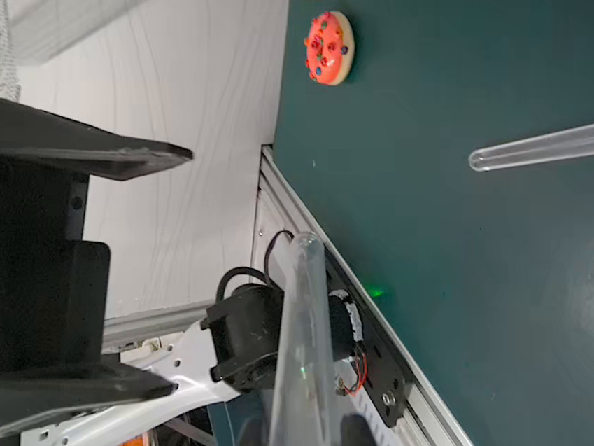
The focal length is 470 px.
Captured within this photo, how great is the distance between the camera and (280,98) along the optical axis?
64.1 centimetres

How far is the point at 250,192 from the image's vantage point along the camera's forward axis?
74.9 cm

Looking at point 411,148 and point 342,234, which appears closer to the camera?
point 411,148

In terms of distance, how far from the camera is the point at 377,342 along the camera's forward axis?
45.9cm

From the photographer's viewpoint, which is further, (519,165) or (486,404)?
(486,404)

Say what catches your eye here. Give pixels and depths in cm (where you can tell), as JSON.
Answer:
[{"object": "clear test tube", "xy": [303, 343]}, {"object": "red donut", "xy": [326, 50], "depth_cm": 44.4}]

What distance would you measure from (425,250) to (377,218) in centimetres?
7.2

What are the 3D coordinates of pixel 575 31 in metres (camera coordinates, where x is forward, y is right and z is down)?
(0.249, 0.153, -0.098)

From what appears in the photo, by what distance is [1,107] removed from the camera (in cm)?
18.0

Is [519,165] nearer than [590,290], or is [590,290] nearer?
[590,290]

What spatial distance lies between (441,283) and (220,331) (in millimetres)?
200

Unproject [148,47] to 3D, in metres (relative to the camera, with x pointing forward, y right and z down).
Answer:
(0.575, -0.185, -0.206)

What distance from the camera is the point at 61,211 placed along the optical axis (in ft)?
0.680

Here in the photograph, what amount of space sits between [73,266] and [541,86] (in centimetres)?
26.7

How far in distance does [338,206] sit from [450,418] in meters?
0.222

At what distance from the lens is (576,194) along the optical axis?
26.2cm

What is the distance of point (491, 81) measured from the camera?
1.003 ft

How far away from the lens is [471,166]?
327mm
